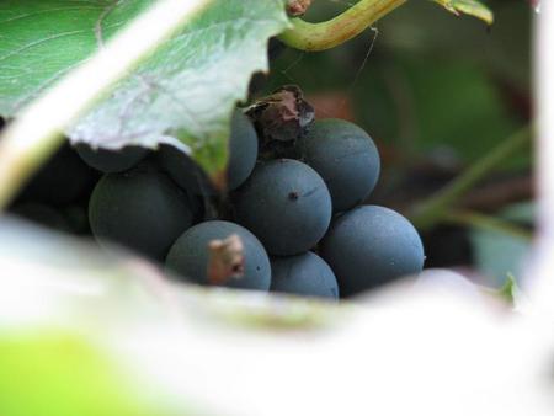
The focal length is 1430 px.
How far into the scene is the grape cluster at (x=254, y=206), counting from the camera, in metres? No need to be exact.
0.22
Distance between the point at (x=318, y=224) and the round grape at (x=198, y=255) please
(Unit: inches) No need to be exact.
1
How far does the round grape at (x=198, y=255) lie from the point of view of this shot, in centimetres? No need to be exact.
21
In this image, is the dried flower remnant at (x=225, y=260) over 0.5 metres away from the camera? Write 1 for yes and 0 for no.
0
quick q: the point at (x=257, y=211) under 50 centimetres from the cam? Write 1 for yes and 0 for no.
1
